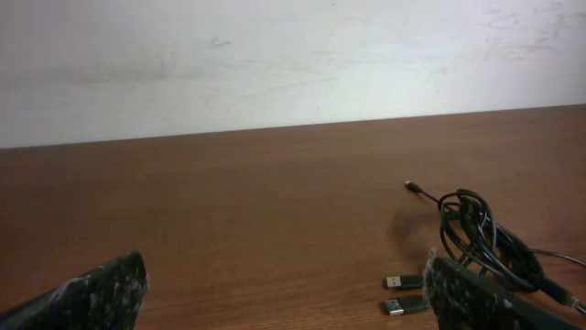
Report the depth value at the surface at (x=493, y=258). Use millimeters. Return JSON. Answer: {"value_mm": 260}
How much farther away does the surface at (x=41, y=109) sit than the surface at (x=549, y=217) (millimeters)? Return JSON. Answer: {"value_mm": 189}
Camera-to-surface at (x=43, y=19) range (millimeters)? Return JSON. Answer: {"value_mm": 485}
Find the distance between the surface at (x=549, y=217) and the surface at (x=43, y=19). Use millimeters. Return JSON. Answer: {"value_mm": 797}
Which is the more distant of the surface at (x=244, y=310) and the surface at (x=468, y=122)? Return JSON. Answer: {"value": "surface at (x=468, y=122)"}
